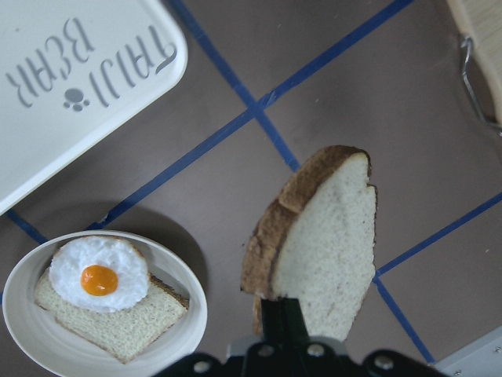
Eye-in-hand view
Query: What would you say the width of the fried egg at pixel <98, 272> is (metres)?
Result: My estimate is 0.092 metres.
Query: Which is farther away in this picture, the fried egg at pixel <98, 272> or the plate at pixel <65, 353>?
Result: The plate is farther.
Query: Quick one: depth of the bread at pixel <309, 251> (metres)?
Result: 0.164 metres, roughly.
